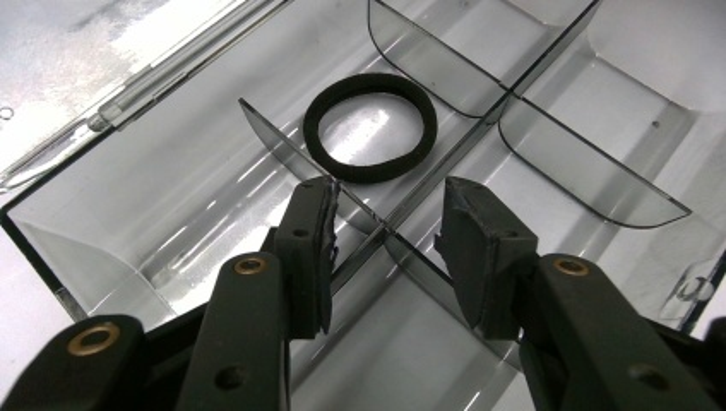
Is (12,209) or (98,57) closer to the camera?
(12,209)

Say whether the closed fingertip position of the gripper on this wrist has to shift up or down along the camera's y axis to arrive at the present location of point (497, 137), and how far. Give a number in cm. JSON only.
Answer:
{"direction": "up", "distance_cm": 3.2}

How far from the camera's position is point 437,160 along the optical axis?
0.13 metres

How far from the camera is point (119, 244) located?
0.12m

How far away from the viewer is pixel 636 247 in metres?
0.12

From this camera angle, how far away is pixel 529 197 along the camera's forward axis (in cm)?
12.9

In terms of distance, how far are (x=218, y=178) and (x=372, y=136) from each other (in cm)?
5.7

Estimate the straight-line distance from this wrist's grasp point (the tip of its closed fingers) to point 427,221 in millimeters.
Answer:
16

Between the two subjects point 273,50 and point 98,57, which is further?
point 98,57

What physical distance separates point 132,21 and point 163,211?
9.3 centimetres

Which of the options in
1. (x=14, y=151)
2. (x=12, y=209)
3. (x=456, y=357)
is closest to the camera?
(x=12, y=209)

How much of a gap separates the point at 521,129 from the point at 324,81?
7.5 cm

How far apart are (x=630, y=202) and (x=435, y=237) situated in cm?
6.0

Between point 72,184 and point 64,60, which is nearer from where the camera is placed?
point 72,184

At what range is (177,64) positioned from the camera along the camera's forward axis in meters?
0.10

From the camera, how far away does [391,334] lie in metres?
0.11

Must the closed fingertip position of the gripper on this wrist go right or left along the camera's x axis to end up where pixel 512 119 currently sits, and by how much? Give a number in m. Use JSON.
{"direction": "right", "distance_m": 0.040}

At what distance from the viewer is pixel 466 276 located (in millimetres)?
74

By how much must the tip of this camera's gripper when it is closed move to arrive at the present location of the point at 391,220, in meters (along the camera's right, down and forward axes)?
(-0.002, -0.004, -0.012)

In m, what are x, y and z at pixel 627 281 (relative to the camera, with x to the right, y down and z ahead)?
(0.086, 0.025, 0.120)

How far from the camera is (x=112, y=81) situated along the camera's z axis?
148 millimetres

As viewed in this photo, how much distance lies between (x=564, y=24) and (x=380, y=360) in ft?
0.51

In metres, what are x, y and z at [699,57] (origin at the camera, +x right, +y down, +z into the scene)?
(0.138, -0.061, 0.152)

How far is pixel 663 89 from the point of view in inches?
5.74

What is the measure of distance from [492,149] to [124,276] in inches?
5.02

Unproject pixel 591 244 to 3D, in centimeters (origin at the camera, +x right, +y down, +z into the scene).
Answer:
(7.6, 1.3, 12.4)

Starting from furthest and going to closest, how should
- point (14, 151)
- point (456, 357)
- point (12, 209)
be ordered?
point (14, 151) > point (456, 357) > point (12, 209)
